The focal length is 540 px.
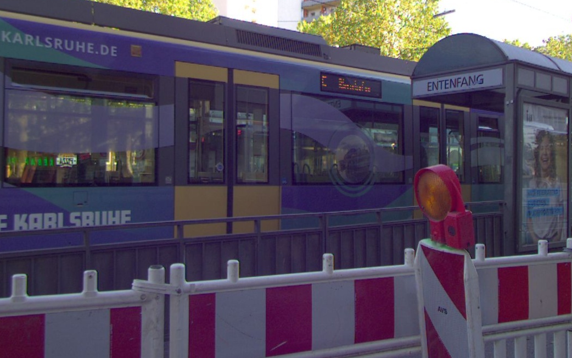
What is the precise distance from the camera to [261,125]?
7.21 meters

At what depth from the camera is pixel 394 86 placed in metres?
8.68

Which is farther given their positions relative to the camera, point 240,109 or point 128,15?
point 240,109

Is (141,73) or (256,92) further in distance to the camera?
(256,92)

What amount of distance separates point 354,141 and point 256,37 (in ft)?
6.87

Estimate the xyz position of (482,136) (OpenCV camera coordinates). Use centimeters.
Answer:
(365, -77, 1005)

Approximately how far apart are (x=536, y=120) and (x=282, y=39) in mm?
3573

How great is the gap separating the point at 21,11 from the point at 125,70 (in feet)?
3.89

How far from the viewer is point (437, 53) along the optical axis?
24.6ft

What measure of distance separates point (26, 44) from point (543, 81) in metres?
6.32

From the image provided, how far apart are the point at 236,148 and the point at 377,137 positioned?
2316 millimetres

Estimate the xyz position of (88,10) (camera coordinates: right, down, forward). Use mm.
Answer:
(-2245, -1838, 6054)

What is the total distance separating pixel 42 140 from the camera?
561 cm

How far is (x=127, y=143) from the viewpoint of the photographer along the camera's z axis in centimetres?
611

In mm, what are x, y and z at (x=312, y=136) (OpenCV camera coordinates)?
(380, -583, 7688)

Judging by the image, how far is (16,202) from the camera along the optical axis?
18.0ft

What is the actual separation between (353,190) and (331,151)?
0.71 meters

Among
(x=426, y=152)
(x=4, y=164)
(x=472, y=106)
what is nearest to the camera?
(x=4, y=164)

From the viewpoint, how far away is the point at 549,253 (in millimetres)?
7333

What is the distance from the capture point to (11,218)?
17.9ft

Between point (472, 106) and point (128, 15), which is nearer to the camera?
point (128, 15)

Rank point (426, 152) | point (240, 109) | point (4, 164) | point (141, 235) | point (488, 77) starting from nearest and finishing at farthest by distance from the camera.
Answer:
point (4, 164) → point (141, 235) → point (488, 77) → point (240, 109) → point (426, 152)

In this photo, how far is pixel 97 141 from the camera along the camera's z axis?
235 inches
